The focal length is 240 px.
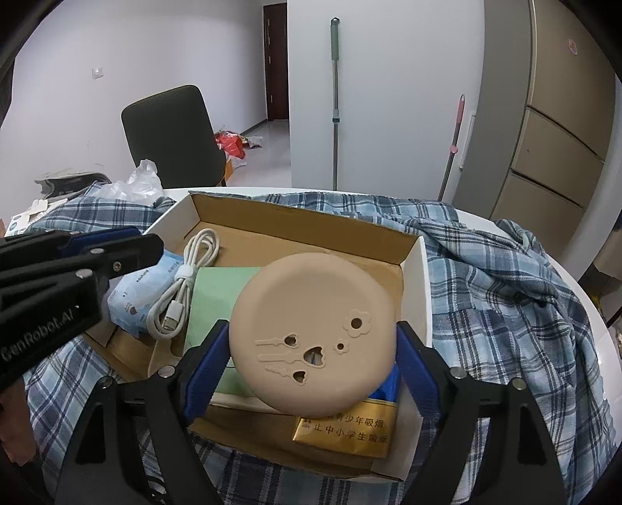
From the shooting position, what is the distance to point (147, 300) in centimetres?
15.0

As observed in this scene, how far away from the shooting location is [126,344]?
147 millimetres

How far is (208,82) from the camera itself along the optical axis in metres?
1.89

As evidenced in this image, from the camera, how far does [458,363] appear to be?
0.15 meters

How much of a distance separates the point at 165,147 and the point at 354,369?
1017 millimetres

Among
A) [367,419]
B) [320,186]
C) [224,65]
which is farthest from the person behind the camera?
[224,65]

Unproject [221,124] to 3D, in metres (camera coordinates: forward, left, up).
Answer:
(2.401, 1.062, 1.623)

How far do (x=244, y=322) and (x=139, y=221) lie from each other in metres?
0.22

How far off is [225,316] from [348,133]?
1.18m

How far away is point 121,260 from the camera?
0.294ft

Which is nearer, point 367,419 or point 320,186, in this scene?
point 367,419

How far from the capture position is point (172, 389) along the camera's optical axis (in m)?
0.06

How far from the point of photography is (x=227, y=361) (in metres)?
0.10

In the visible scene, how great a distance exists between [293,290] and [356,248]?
12.2 centimetres

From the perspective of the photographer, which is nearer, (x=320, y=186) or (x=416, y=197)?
(x=416, y=197)

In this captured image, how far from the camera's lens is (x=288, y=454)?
107 millimetres

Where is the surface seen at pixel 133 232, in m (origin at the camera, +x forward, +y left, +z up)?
(0.123, 0.114, 0.017)

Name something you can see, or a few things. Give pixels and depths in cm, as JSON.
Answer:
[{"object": "round beige disc", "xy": [311, 334], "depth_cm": 10.4}]
